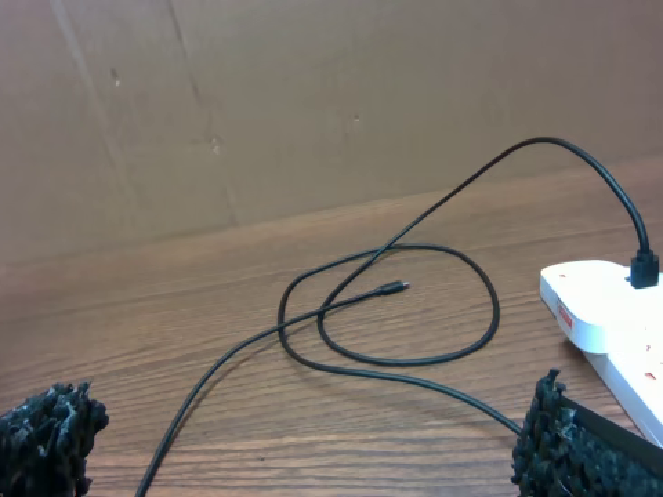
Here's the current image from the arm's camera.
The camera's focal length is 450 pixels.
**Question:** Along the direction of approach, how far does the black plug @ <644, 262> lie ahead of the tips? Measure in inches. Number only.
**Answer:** 7

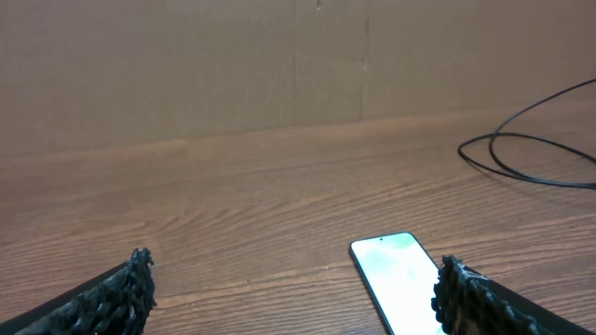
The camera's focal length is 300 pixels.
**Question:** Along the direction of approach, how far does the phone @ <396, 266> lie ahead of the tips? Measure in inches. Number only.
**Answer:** 6

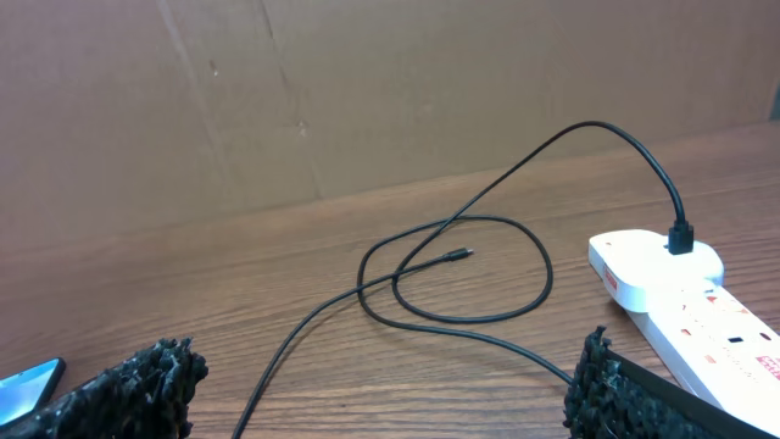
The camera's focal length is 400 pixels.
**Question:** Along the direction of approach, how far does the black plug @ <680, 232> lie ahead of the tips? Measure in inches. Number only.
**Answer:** 7

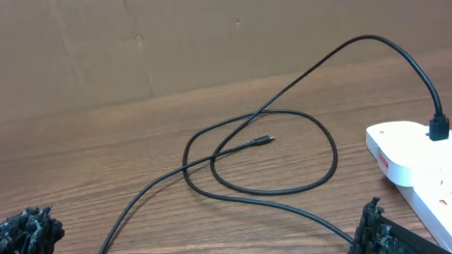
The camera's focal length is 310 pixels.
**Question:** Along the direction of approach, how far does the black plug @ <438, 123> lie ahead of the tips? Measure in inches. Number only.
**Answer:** 7

